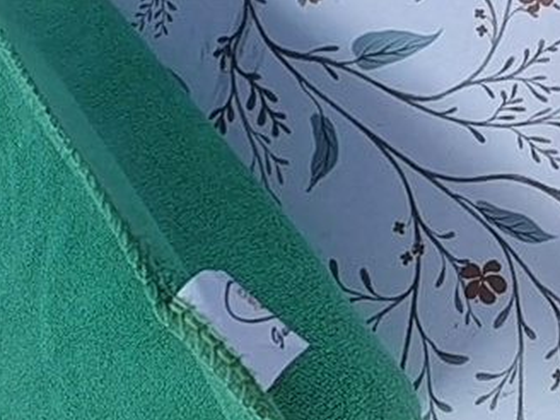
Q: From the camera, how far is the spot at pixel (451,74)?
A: about 19.9 cm
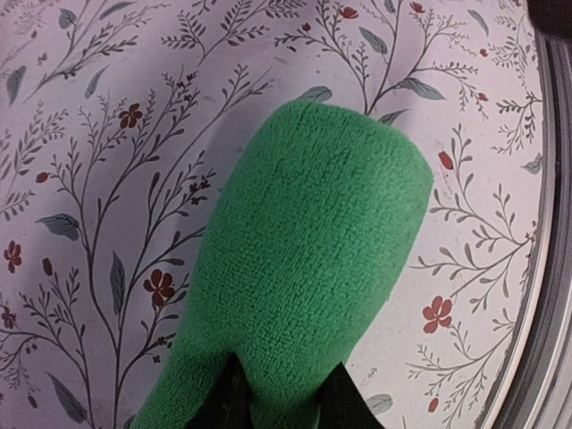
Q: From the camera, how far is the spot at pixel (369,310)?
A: about 7.4 cm
